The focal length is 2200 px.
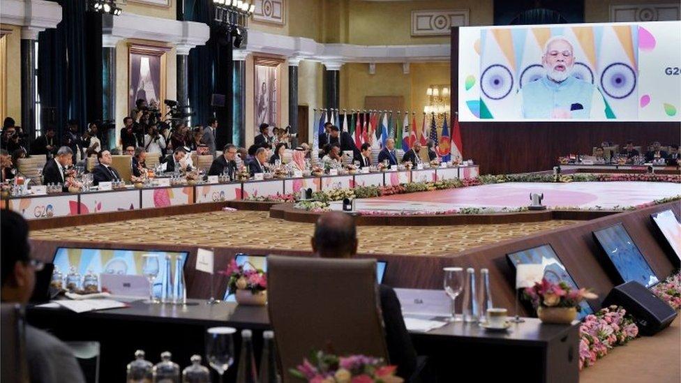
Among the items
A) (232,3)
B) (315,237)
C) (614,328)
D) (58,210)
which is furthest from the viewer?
(232,3)

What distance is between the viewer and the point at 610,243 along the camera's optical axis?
1450 cm

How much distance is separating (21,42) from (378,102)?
19.8m

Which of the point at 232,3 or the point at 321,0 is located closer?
the point at 232,3

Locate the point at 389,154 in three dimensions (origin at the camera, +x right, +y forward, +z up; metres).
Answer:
(0.71, 31.92, 0.54)

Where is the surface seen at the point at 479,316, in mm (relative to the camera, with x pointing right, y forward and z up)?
(499, 7931, -450)

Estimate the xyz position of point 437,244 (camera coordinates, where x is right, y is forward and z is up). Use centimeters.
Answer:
(54, 1221, -29)

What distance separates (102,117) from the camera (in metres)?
31.1

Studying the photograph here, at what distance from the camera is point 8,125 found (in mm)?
24404

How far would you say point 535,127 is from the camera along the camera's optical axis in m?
41.9

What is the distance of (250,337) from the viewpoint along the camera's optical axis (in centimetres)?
636

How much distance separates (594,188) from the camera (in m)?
25.9

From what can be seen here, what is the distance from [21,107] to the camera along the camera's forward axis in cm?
2858

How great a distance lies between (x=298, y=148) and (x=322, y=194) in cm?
1176

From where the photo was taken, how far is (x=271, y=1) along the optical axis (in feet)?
135

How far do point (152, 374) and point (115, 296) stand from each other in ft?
11.4

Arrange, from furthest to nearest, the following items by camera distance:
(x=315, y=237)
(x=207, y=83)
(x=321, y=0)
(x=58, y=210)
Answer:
(x=321, y=0) > (x=207, y=83) > (x=58, y=210) > (x=315, y=237)

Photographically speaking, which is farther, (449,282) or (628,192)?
(628,192)

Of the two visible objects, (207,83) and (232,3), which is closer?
(232,3)

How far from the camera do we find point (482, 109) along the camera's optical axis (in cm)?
4200

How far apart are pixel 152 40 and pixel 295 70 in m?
9.17

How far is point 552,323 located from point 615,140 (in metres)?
33.3

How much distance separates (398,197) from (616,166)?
535 inches
